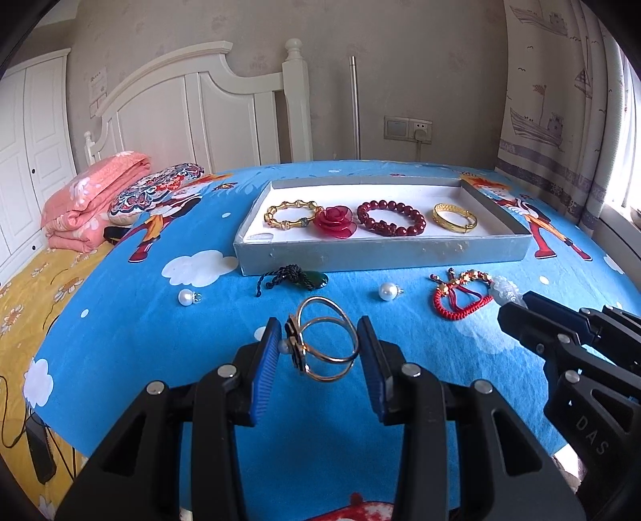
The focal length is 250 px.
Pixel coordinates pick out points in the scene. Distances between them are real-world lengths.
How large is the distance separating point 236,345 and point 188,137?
107.6 cm

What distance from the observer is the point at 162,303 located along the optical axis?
189 mm

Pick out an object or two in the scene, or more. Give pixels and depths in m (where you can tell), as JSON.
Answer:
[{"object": "shallow grey tray", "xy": [384, 252], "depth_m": 0.198}, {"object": "gold double-loop ring", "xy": [324, 341]}, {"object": "blue cartoon bedspread", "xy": [119, 320], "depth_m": 0.169}]

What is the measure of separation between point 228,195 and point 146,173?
955mm

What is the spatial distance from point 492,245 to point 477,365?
0.125 m

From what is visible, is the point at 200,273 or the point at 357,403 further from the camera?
the point at 200,273

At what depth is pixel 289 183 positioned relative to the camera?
1.099ft

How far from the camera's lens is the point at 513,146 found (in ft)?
1.548

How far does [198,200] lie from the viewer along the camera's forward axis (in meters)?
0.386

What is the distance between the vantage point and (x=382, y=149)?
81.9 centimetres

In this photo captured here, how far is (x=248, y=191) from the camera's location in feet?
1.317

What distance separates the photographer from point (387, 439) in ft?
0.325

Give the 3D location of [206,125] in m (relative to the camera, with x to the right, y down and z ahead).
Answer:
(-0.472, -0.576, 0.833)

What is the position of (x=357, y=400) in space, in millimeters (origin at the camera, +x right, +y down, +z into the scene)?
(21, 74, 120)

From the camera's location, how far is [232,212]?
1.099 feet

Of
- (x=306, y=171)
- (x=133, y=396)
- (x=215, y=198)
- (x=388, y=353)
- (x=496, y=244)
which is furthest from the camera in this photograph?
(x=306, y=171)

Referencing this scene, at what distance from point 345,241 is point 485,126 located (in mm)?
905

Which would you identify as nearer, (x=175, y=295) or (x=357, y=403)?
(x=357, y=403)
